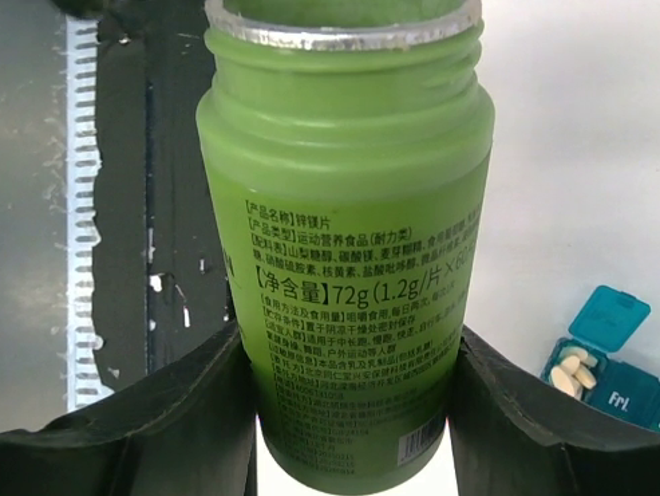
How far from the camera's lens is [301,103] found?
6.8cm

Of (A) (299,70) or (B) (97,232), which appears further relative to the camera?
(B) (97,232)

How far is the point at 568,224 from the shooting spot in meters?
0.30

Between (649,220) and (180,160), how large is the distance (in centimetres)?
30.4

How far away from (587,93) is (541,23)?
0.169 feet

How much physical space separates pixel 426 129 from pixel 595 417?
1.98 inches

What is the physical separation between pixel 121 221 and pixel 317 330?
0.33m

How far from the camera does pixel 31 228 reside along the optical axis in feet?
1.32

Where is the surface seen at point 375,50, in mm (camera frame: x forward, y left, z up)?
(63, -6, 24)

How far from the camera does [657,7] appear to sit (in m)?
0.30

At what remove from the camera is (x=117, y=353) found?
1.232ft

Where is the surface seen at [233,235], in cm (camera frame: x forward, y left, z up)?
(8.5, 1.5, 0.2)

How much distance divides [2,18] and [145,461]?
0.47m

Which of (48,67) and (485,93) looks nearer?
(485,93)

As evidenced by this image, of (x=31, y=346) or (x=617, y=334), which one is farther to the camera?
(x=31, y=346)

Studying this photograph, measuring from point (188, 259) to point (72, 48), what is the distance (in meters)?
0.18

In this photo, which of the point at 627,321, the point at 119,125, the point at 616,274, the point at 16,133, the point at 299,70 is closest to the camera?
the point at 299,70

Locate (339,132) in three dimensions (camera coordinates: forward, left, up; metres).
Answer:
(0.068, -0.001, 0.015)

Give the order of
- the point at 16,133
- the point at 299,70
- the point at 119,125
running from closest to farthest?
the point at 299,70, the point at 119,125, the point at 16,133

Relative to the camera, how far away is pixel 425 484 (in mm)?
316

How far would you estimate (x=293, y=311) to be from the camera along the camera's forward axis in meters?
0.09

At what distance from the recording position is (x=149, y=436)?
0.233 ft

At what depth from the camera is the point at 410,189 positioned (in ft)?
0.24
